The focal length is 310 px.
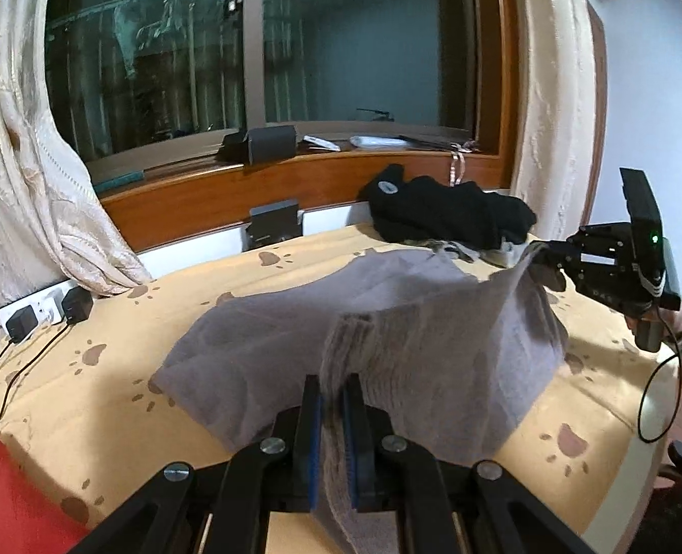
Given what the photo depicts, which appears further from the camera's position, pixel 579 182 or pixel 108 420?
pixel 579 182

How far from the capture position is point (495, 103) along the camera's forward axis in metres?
0.79

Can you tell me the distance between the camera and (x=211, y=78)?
512 millimetres

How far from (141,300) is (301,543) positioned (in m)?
0.42

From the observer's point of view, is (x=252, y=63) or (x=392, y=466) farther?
(x=252, y=63)

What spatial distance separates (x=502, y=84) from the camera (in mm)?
742

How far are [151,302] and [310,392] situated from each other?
42.1cm

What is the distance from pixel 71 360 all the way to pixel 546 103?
130.0 centimetres

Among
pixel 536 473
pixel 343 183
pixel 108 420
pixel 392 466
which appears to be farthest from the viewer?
pixel 343 183

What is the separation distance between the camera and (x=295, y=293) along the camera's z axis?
17.04 inches

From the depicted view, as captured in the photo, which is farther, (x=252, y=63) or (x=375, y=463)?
(x=252, y=63)

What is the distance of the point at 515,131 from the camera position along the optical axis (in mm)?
829

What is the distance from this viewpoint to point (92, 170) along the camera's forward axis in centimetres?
43.5

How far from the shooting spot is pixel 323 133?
658 millimetres

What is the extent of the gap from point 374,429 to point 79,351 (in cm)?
43.8

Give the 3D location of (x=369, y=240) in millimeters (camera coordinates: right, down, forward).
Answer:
(57, -72, 615)

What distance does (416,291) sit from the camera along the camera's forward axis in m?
0.43

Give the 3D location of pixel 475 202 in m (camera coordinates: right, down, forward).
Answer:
(0.258, -0.146, 0.548)

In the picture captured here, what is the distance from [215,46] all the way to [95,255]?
474 mm

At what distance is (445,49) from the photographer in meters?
0.82

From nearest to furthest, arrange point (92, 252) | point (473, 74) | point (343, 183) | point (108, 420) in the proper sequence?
point (108, 420)
point (92, 252)
point (343, 183)
point (473, 74)

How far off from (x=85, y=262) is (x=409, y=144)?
727mm

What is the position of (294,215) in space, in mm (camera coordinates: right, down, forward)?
(-88, -117, 582)
